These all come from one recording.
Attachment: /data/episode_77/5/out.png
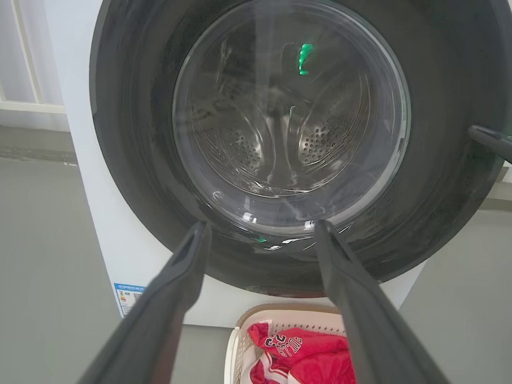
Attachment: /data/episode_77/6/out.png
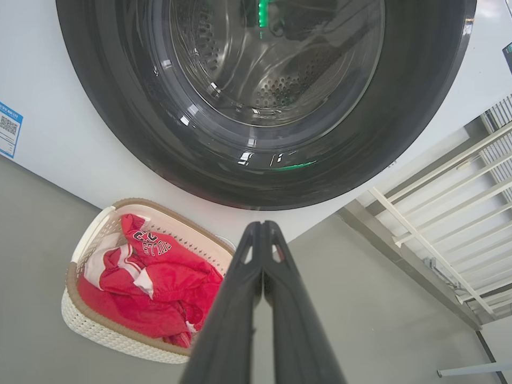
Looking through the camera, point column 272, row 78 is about 404 mm away.
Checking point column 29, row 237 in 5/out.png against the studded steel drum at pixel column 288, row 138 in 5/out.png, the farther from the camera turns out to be point column 29, row 237 in 5/out.png.
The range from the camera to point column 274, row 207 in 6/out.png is 458 mm.
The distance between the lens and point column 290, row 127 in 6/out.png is 422 mm.
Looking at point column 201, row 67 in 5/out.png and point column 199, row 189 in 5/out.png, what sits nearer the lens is point column 201, row 67 in 5/out.png.
